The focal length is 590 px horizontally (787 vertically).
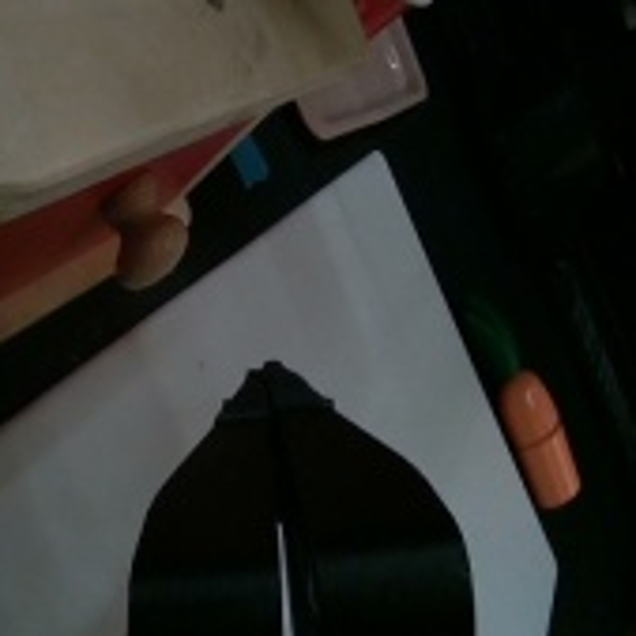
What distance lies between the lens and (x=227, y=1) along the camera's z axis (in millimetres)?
137

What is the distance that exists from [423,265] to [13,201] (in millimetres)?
367

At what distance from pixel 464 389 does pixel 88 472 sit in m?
0.291

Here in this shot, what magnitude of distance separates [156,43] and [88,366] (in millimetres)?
116

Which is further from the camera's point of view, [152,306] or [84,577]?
[152,306]

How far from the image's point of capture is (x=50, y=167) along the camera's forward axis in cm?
8.7

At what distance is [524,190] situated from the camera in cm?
58.4

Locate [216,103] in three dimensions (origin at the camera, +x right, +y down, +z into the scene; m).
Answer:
(-0.022, -0.034, 0.123)

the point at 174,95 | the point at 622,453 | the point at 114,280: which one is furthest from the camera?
the point at 622,453

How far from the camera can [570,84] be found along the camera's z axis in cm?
56.2

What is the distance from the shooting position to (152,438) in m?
0.216

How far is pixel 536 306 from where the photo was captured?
0.598 m

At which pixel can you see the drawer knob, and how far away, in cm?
(148, 227), 16.1 cm

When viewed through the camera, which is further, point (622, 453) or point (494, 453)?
point (622, 453)

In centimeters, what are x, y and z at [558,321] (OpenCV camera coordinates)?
(24.4, 0.3, 62.5)

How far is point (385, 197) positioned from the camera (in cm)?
41.6

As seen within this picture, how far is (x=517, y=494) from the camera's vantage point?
43.7 cm

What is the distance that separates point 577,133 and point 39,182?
56.5 centimetres
